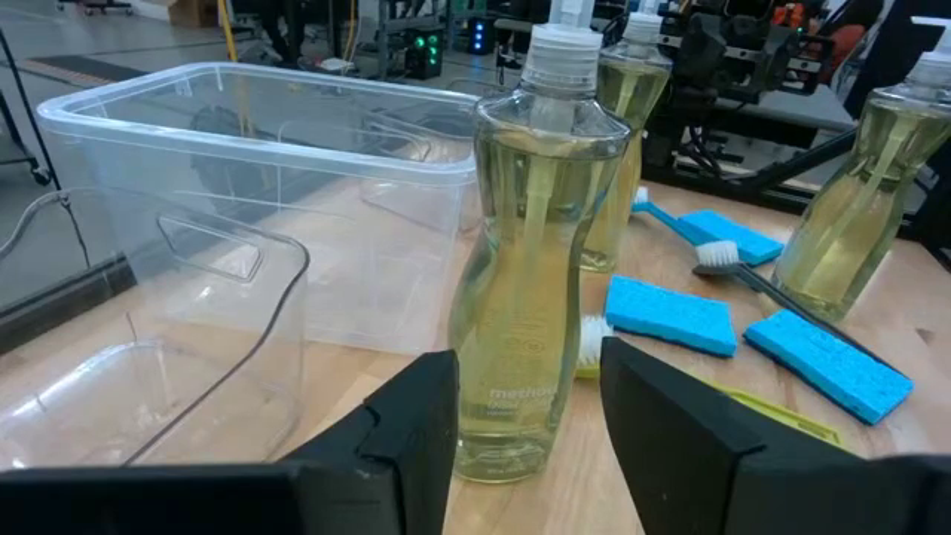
1. In a depth map coloured red for near and blue for far, would the bottle seen at 550,140 be bluer than the light-blue sponge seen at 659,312?
No
2. If someone wrongly assumed the bottle seen at 550,140 and the light-blue sponge were equally far from the camera, would they underestimate or overestimate how big the light-blue sponge is compared with the bottle seen at 550,140?
Underestimate
3. From the camera's view, if the gripper moved a little leftward, would the space between it and the light-blue sponge get larger or smaller?
Larger
4. In normalised coordinates running from -1 at the right edge to +1 at the left edge, is the light-blue sponge's horizontal coordinate positive or negative?
Negative
